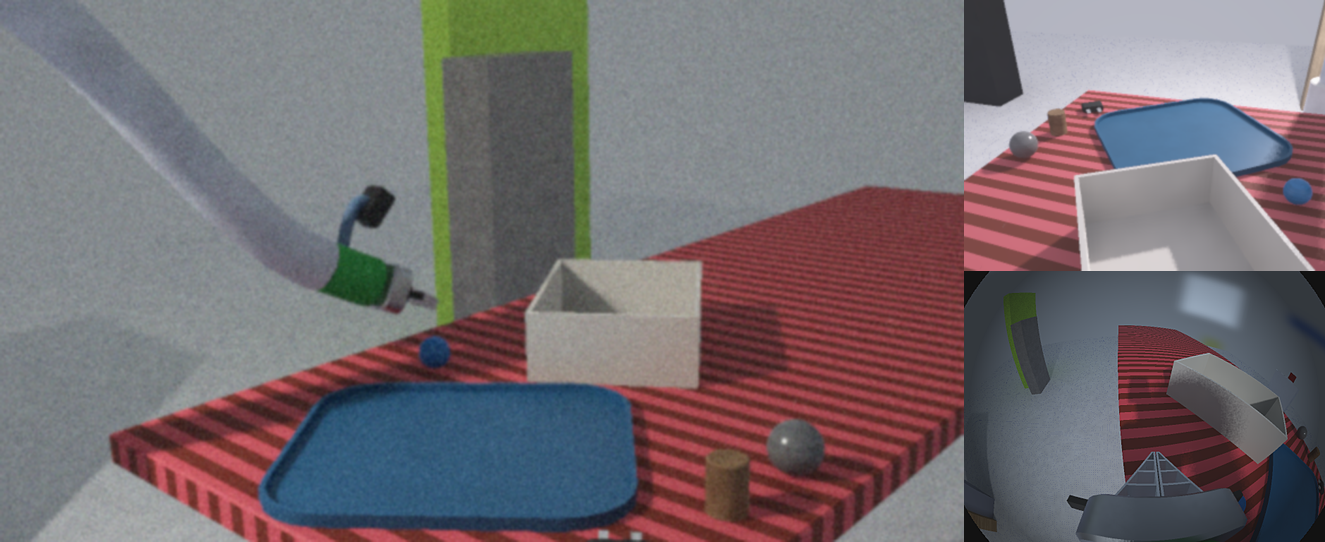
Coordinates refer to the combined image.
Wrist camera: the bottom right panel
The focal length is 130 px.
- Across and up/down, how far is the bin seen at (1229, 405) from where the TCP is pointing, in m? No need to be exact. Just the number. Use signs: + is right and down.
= +0.11, -0.03
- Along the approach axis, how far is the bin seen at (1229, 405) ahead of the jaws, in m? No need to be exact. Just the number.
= 0.06
